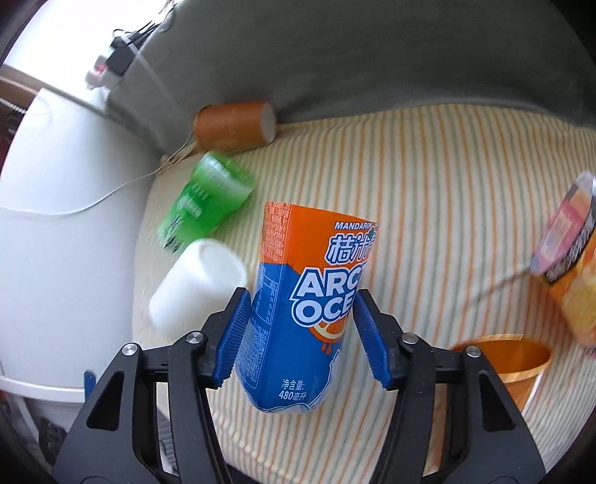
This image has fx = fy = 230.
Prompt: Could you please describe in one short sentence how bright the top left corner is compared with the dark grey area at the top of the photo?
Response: The top left corner is much brighter than the dark grey area.

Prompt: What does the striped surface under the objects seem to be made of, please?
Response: Woven fabric

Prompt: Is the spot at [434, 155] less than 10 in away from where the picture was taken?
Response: Yes

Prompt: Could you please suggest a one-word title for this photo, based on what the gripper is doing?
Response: Grasping

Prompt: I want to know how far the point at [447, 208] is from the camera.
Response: 5.3 in

